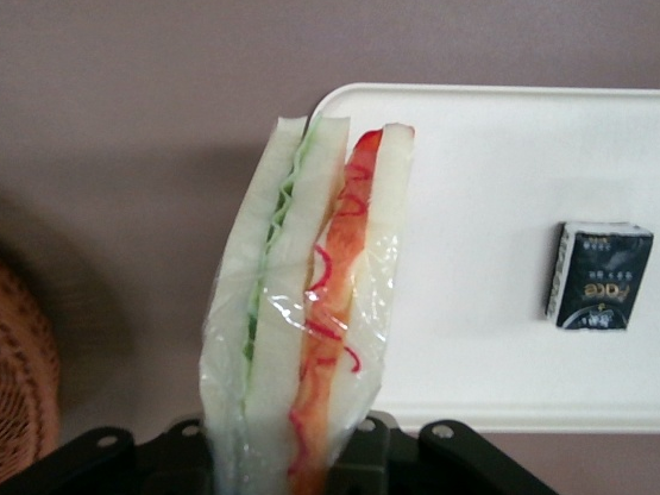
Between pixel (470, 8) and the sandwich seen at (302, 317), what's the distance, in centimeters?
25.0
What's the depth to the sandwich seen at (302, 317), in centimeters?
12.0
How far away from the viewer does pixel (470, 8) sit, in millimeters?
281
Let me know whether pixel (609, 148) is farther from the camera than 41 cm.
no
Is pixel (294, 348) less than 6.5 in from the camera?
yes
